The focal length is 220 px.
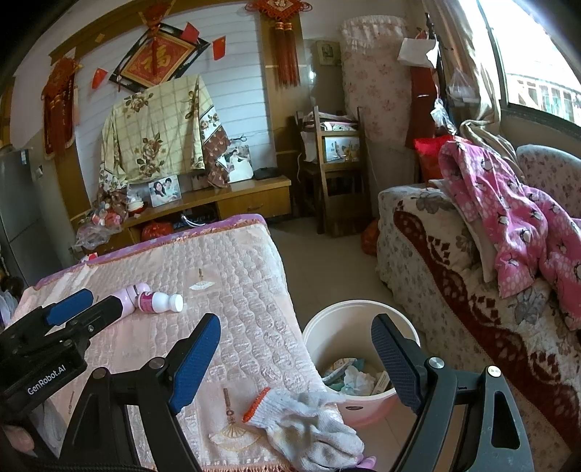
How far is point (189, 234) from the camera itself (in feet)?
2.714

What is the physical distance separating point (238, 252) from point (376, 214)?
1.219 metres

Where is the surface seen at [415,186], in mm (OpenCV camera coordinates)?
(544, -317, 847)

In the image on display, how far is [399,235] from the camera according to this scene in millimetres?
816

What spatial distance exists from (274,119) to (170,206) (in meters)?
1.055

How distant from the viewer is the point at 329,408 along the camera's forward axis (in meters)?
0.251

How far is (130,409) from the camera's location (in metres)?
0.241

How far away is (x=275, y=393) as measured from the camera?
26.7cm

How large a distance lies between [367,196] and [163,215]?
4.817 feet

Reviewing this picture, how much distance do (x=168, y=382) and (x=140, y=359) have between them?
0.401 meters

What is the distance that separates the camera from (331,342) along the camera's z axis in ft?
1.923

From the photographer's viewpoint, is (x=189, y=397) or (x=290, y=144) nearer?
(x=189, y=397)

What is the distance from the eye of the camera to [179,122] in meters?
1.255

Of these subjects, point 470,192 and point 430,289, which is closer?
point 470,192

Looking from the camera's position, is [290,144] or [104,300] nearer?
[104,300]

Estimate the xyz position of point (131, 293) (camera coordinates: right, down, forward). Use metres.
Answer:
(-0.388, 0.085, 0.435)

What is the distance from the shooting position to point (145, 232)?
1425 mm

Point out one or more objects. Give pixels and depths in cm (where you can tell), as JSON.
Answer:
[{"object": "glove", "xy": [309, 416], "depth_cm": 23.0}, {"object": "pink garment", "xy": [508, 218]}, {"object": "white bucket", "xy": [326, 319], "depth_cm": 53.5}, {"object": "floral-covered sofa", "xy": [454, 254], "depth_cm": 55.2}]
